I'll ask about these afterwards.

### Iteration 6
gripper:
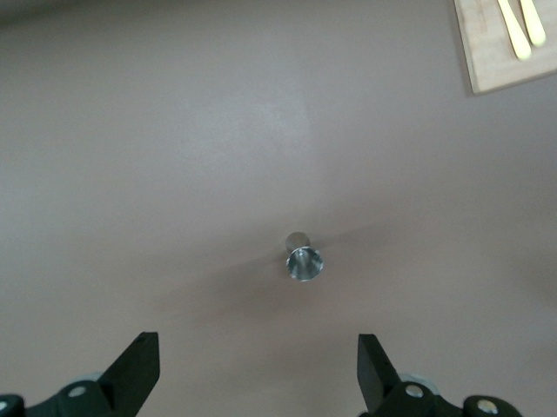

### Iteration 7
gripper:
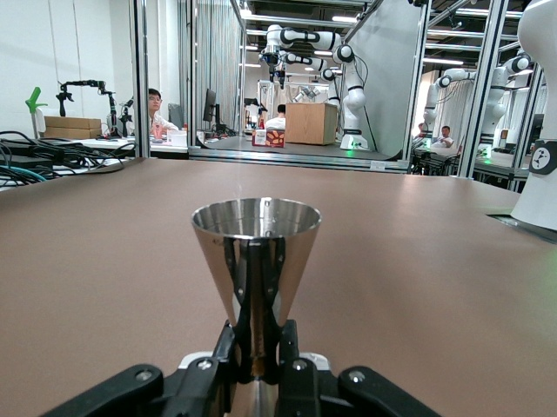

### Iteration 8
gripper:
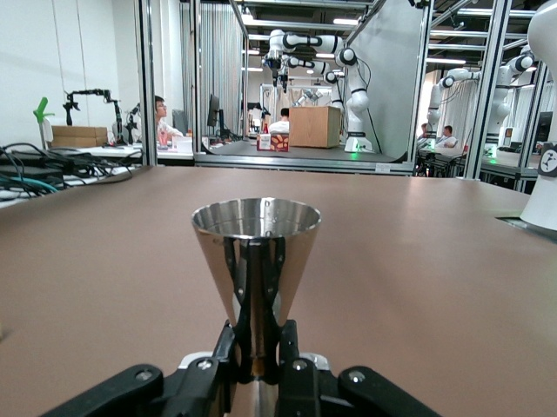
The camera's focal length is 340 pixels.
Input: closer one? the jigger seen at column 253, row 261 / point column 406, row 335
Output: Between the jigger seen at column 253, row 261 and point column 406, row 335, the lens is nearest to the jigger seen at column 253, row 261.
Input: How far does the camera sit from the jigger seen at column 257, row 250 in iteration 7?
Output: The camera sees the jigger seen at column 257, row 250 in iteration 7 at a depth of 10.1 cm.
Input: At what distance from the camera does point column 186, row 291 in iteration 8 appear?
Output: The camera's distance to point column 186, row 291 in iteration 8 comes out to 32.3 cm.
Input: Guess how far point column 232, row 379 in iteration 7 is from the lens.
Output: The camera is separated from point column 232, row 379 in iteration 7 by 13.5 cm.
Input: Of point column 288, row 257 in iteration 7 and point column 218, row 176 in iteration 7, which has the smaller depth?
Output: Of point column 218, row 176 in iteration 7 and point column 288, row 257 in iteration 7, the one nearer the lens is point column 288, row 257 in iteration 7.
